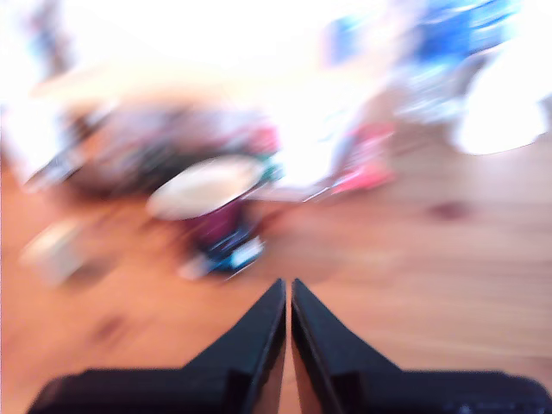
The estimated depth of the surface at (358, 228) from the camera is 40.9 centimeters.
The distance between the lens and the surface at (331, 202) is 45.7 centimeters.
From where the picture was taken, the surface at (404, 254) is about 36.8 centimeters away.
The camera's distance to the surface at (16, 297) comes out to 39.7 centimeters.
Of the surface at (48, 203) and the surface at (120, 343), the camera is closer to the surface at (120, 343).
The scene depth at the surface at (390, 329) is 30.1 centimeters.
